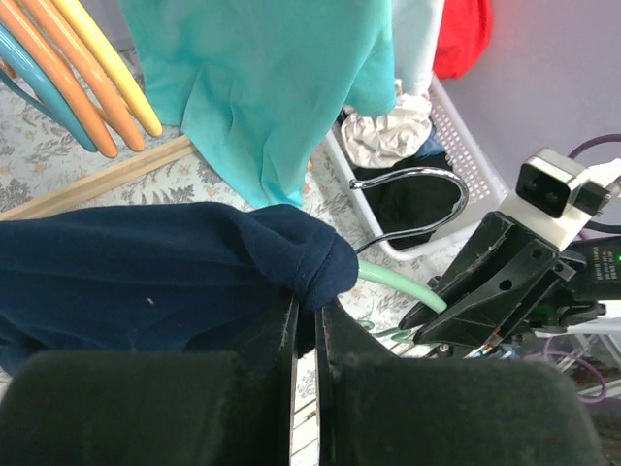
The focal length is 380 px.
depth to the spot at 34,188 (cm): 58.4
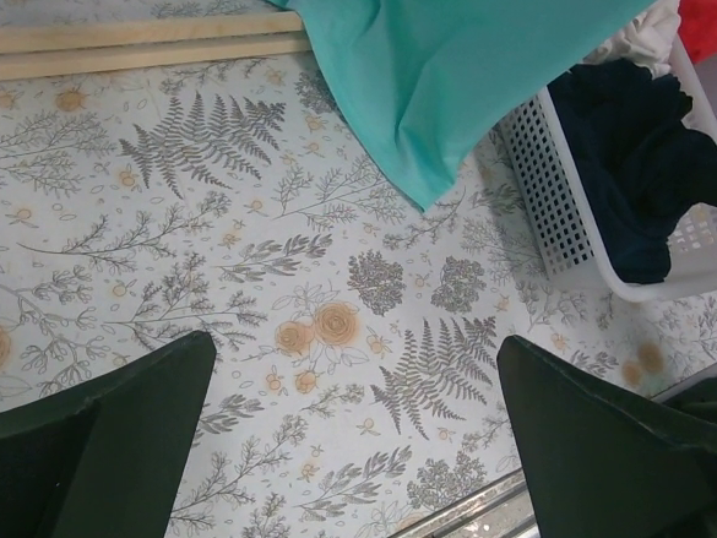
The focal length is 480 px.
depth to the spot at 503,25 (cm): 37.3
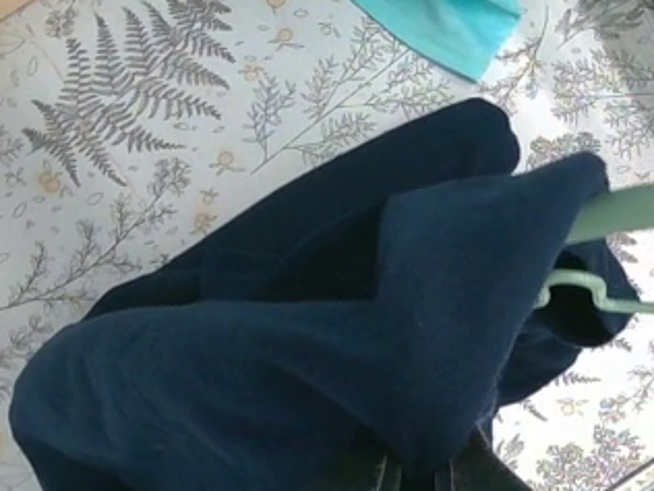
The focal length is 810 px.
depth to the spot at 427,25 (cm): 52.1
